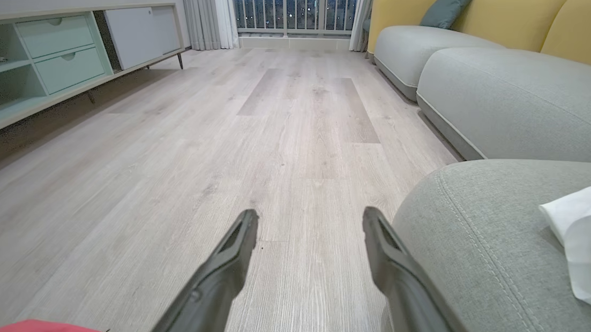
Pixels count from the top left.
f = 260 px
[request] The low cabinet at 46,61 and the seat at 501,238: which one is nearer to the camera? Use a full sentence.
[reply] Checking the low cabinet at 46,61 against the seat at 501,238, the one with less depth is the seat.
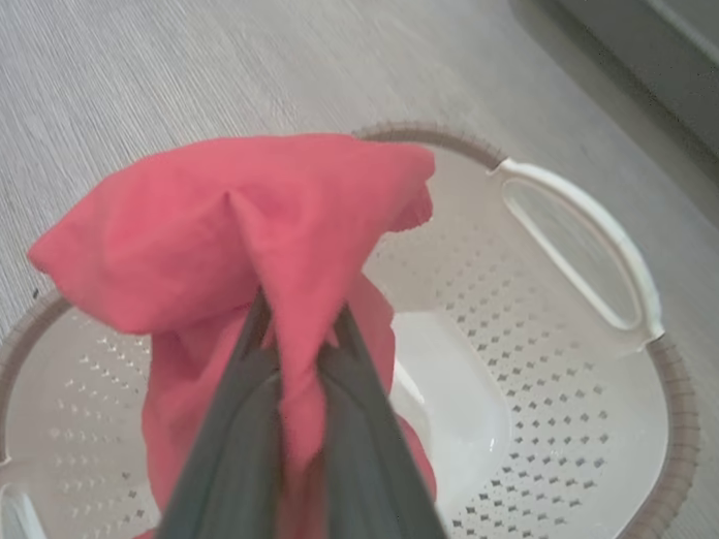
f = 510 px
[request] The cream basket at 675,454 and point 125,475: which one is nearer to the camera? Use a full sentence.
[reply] Checking the cream basket at 675,454 against point 125,475, the one with less depth is the cream basket at 675,454.
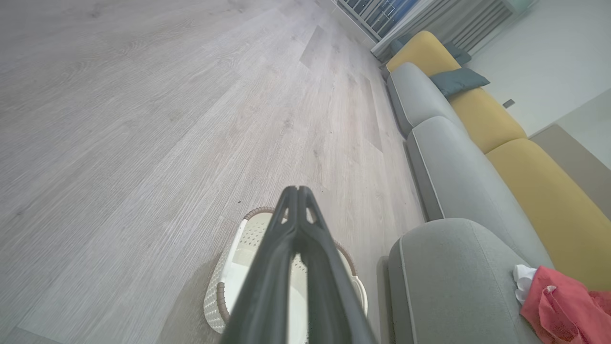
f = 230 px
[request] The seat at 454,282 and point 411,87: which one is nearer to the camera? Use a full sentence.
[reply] Checking the seat at 454,282 against point 411,87, the one with less depth is the seat at 454,282.
